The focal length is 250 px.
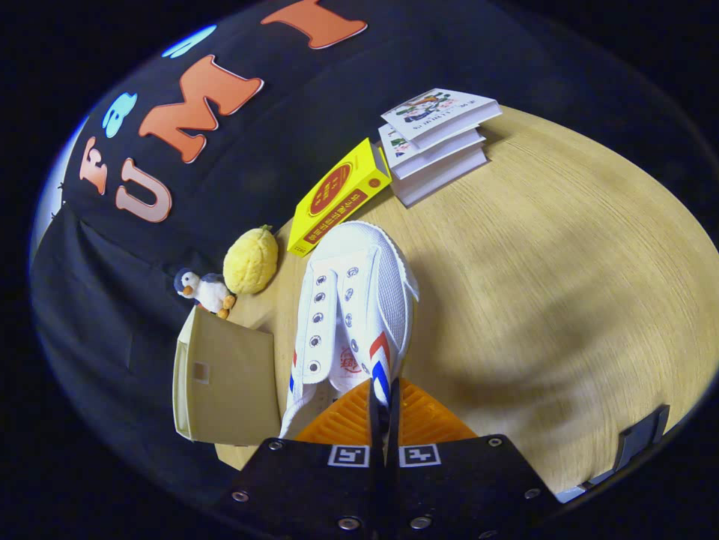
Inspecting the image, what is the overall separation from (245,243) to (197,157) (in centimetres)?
40.6

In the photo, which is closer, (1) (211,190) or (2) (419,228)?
(2) (419,228)

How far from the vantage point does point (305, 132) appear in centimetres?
54.9

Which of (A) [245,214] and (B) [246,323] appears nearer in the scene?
(B) [246,323]

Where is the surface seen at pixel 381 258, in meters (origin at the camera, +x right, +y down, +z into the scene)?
(0.014, -0.009, 0.157)

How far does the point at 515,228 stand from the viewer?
23.2 centimetres

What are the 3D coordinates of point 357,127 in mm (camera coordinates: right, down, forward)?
(-16, -427, 545)

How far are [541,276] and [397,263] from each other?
0.15 m

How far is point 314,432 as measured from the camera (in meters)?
0.08

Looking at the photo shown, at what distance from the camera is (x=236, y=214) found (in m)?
0.76

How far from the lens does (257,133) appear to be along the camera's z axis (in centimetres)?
53.5

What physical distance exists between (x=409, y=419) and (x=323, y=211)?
0.40 m

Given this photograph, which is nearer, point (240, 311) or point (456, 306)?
point (456, 306)

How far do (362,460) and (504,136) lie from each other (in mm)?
489

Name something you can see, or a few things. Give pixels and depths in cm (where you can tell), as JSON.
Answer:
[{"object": "yellow carton", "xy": [338, 199], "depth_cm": 40.1}, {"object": "penguin toy", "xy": [204, 291], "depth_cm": 66.1}, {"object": "white canvas shoe", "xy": [353, 300]}, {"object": "wooden table", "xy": [571, 300], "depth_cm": 15.6}, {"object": "yellow plush", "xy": [251, 260], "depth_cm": 51.8}, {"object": "beige storage box", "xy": [226, 382], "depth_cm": 30.1}]

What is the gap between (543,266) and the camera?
0.625 feet

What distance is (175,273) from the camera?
3.174 feet

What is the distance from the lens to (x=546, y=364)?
14.4 cm
